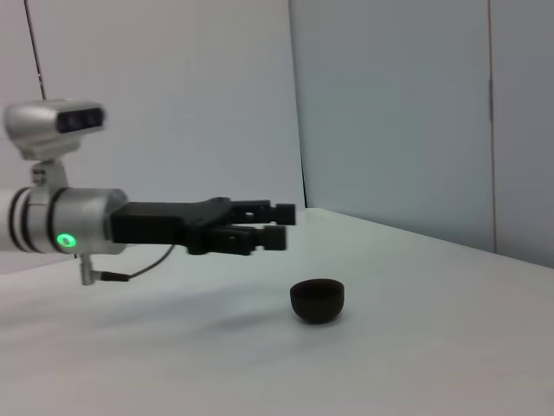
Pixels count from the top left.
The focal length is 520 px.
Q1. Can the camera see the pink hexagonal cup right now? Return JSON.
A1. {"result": false}

